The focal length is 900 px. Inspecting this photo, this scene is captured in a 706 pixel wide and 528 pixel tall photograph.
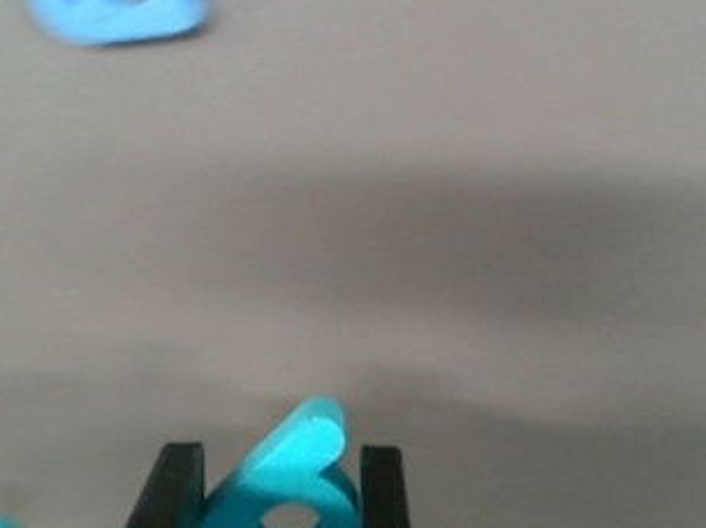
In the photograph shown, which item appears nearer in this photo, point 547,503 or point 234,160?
point 234,160

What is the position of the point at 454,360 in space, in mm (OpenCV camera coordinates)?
(23, 22, 209)

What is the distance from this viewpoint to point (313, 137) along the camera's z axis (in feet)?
0.638

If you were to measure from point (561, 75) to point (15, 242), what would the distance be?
4.96 inches

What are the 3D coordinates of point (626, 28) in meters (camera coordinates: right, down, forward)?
(0.059, -0.051, 0.190)

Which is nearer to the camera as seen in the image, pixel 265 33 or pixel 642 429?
pixel 265 33

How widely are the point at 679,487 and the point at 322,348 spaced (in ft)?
0.300

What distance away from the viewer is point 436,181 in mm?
198

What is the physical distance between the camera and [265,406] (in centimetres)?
21.0

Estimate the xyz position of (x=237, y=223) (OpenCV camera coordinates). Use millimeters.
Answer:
(-26, -9, 199)

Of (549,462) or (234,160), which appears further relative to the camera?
(549,462)

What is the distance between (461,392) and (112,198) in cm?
9.1

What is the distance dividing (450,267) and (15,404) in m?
0.104

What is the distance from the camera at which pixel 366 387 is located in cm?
21.0

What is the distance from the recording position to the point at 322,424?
15.5cm

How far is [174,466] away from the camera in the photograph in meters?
0.152

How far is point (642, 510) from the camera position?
0.721 feet

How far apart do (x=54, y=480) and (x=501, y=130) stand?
13.1 cm

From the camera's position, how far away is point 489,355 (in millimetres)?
209

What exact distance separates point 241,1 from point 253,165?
0.036 m

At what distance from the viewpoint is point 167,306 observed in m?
0.203
